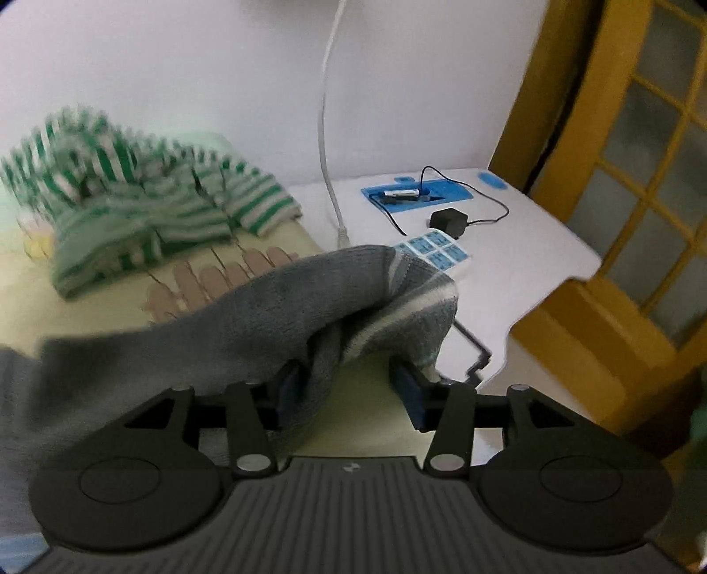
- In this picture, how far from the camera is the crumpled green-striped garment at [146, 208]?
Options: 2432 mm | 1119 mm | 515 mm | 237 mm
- 237 mm
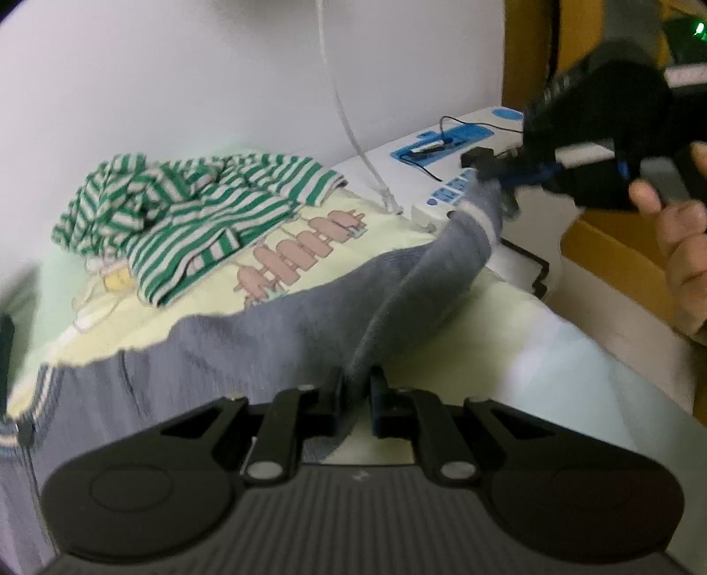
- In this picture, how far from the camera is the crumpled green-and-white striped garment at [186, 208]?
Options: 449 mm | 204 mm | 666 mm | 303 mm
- 303 mm
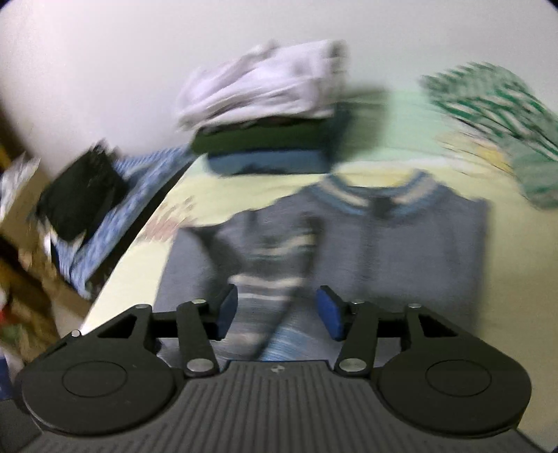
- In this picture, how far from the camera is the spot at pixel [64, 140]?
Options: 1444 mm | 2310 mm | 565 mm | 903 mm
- 903 mm
